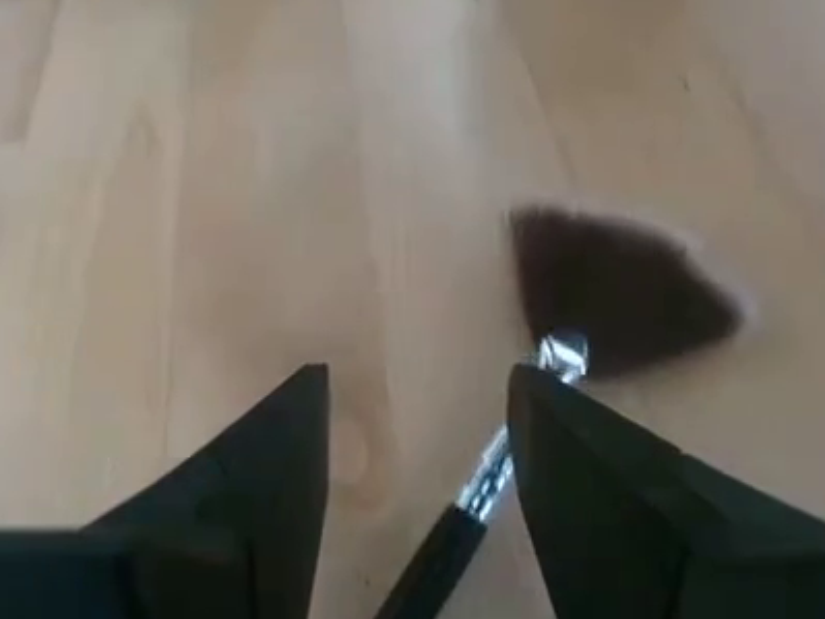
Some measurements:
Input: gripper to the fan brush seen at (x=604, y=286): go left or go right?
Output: Right, as far as I can tell.
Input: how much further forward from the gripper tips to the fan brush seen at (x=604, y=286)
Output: About 1.4in.
